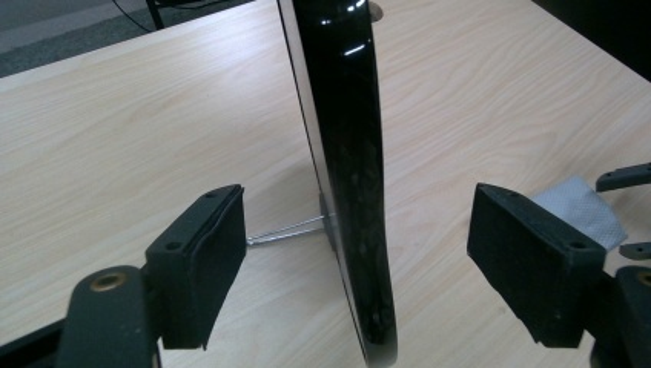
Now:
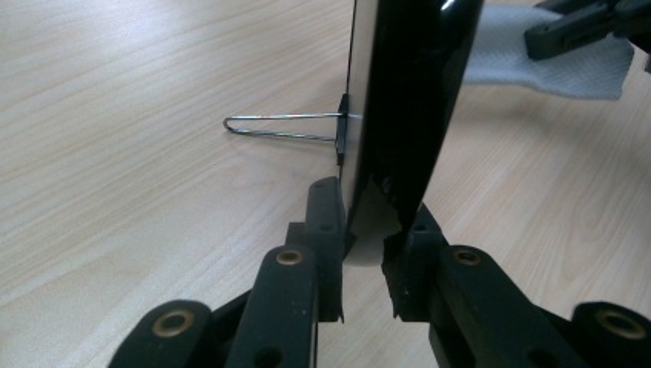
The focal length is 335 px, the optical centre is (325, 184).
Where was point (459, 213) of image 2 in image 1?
hidden
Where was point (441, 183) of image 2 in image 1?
hidden
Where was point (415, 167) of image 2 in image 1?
on the gripper
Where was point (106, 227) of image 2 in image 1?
[301, 269]
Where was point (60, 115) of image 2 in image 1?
[270, 190]
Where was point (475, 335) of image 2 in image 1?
on the gripper
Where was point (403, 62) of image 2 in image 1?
on the gripper
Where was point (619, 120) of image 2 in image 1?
out of view
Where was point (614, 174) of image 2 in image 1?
out of view
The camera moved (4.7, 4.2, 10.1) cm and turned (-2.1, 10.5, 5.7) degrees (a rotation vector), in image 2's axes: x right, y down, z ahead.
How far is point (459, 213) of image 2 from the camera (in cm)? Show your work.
In image 1: hidden, so can't triangulate
Estimated depth ~ 21.5 cm
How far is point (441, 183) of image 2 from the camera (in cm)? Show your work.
In image 1: hidden, so can't triangulate
Estimated depth ~ 22.4 cm
